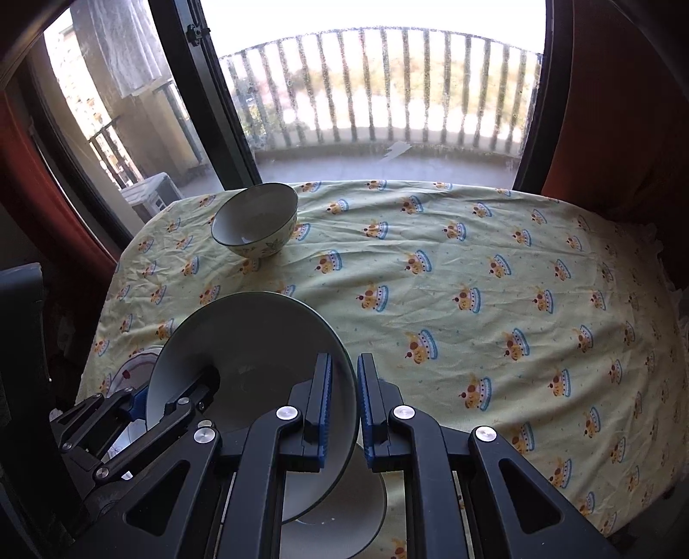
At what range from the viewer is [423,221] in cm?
37.7

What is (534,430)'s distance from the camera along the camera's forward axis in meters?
0.205

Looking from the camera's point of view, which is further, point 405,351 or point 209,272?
point 209,272

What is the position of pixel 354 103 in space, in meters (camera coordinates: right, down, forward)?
(0.027, -0.439, 0.492)

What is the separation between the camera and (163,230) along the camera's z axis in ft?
1.513

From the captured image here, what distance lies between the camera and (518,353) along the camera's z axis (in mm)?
254

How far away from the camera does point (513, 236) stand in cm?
34.3

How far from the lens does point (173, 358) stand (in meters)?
0.131

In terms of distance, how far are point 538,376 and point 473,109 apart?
56.1cm

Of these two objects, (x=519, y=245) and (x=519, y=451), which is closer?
(x=519, y=451)

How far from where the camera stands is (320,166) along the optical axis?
657 millimetres

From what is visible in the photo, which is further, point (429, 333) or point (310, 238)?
point (310, 238)

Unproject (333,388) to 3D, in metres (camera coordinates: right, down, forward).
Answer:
(-0.004, 0.042, 0.113)

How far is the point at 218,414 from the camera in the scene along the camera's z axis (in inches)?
5.48

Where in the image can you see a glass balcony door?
[366,98]

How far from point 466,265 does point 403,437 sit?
30.6cm

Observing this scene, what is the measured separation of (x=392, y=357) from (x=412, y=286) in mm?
95

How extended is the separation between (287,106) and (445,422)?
68.5 centimetres
